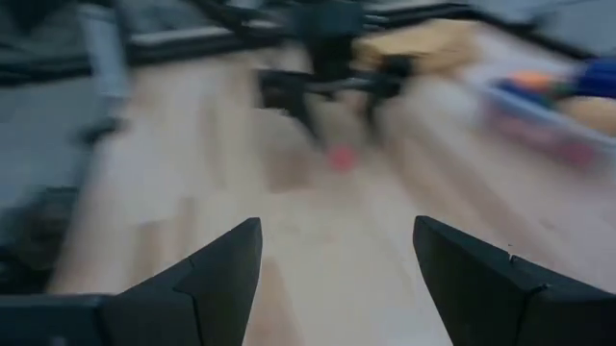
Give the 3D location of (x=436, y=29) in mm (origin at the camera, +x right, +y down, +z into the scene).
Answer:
(231, -263, 559)

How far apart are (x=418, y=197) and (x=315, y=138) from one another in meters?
0.121

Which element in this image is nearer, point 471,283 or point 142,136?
point 471,283

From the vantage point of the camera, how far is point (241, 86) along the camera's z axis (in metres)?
0.504

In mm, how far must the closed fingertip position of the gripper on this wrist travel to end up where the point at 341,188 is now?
213

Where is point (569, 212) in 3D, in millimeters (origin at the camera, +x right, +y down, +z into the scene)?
(242, 35, 286)

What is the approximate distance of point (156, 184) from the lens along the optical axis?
0.339 meters

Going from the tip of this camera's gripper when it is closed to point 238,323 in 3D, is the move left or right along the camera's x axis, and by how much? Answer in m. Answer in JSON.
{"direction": "left", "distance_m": 0.029}

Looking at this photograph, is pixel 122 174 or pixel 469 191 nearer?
pixel 469 191

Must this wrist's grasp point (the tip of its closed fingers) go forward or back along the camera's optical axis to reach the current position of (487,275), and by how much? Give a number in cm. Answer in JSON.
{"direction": "back", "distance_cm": 4.0}

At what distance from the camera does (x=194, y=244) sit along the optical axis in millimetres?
277

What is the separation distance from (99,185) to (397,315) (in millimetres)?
328

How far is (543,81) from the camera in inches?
14.52

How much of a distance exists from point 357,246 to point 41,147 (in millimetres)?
419

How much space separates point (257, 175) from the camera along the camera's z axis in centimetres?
34.1

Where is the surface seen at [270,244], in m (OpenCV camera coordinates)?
(-0.033, 0.061, 0.274)

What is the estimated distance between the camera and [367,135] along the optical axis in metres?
0.388

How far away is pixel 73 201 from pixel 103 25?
1.117 feet

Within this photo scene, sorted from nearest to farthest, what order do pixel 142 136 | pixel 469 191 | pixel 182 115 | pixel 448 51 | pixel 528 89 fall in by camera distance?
pixel 469 191, pixel 528 89, pixel 142 136, pixel 182 115, pixel 448 51

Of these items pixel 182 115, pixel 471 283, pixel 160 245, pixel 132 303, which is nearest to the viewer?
pixel 132 303

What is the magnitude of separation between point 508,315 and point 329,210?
0.780ft

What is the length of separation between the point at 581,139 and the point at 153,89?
22.36 inches

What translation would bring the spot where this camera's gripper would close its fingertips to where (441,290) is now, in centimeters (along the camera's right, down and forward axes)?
(2.7, 1.4, -2.1)

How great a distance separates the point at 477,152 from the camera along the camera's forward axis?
0.356 meters

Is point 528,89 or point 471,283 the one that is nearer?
point 471,283

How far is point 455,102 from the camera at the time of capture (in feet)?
1.435

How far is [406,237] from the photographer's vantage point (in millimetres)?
274
